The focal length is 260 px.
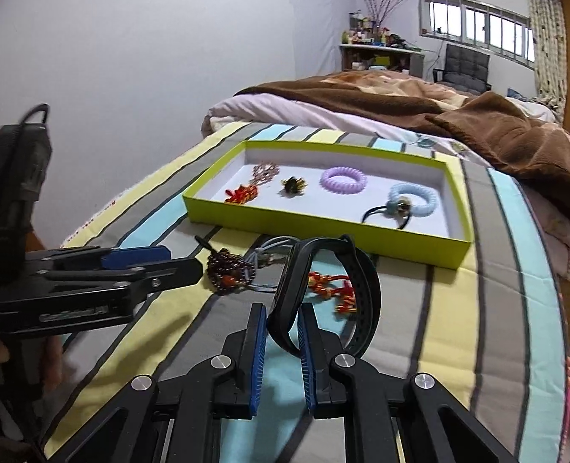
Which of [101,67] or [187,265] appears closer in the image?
[187,265]

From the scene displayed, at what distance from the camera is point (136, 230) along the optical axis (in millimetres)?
271

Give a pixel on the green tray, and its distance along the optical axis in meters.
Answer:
(323, 227), 0.214 meters

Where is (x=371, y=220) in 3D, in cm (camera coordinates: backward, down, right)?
(-24.6, -1.1, 8.5)

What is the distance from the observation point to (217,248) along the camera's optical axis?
0.782 feet

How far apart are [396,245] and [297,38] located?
2064 mm

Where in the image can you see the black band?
(361, 296)

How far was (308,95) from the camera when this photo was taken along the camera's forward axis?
0.72 meters

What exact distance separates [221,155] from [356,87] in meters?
0.65

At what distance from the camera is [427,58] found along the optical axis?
72.53 inches

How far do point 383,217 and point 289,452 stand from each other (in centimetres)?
21.9

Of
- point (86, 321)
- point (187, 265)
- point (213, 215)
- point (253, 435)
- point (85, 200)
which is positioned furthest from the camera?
point (85, 200)

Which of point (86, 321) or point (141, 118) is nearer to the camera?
point (86, 321)

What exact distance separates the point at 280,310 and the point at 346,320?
70 mm

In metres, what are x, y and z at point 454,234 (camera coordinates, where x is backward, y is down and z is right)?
(-0.215, 0.000, 0.165)

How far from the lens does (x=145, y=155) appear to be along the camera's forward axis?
120.4 cm

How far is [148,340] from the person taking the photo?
6.53 inches

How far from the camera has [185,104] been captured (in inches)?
49.27

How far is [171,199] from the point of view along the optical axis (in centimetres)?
31.5
